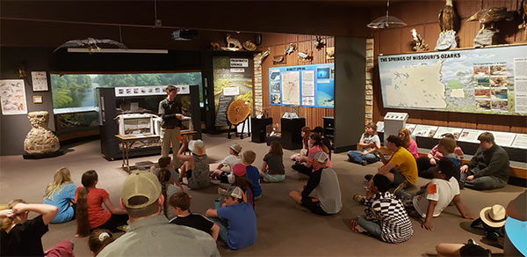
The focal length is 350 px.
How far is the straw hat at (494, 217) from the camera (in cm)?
387.1
